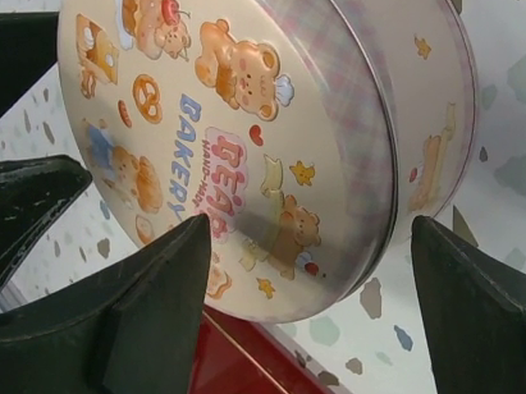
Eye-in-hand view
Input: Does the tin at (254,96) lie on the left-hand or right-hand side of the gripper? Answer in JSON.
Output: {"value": "left"}
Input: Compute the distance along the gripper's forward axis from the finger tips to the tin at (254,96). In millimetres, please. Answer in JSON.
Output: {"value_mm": 15}
